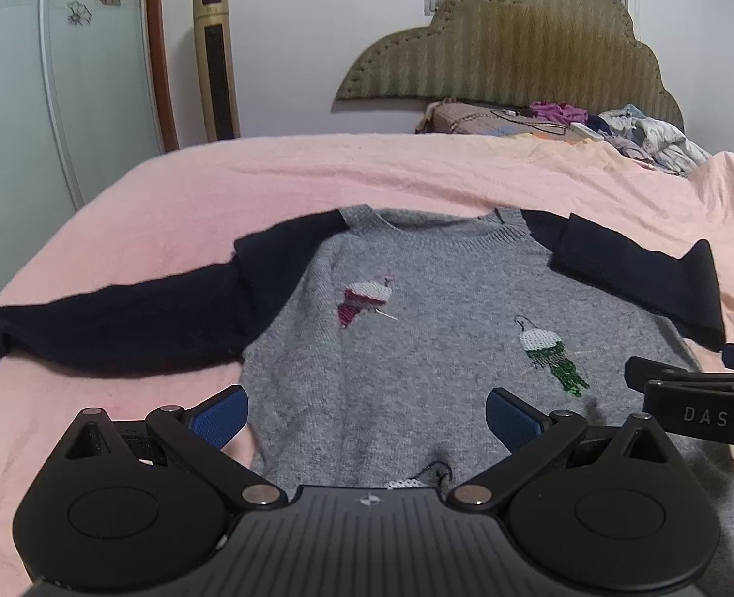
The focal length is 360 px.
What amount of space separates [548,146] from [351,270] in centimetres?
59.7

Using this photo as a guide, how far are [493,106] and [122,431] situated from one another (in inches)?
63.39

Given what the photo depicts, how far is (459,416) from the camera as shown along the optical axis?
0.170m

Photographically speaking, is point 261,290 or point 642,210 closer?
point 261,290

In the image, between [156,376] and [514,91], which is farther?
[514,91]

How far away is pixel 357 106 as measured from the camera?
4.328 feet

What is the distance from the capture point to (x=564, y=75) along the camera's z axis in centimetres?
120.2

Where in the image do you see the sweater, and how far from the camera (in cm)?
(421, 329), 21.0 cm

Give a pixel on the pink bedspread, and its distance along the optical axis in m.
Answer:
(325,174), 0.453 m

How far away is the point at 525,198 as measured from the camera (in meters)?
0.393

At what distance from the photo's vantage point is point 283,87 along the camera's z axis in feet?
4.068

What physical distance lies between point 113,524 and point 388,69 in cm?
150.1

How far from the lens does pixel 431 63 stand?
119.6cm

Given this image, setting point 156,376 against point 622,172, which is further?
point 622,172

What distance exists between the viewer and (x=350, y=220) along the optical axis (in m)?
0.306

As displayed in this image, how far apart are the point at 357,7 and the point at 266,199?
4.021ft

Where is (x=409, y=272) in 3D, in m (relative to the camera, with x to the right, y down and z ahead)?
(0.030, -0.018, 0.255)

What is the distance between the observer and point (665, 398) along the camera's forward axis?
0.105 meters

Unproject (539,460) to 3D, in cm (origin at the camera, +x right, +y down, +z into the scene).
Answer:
(3.8, 3.6, 6.8)
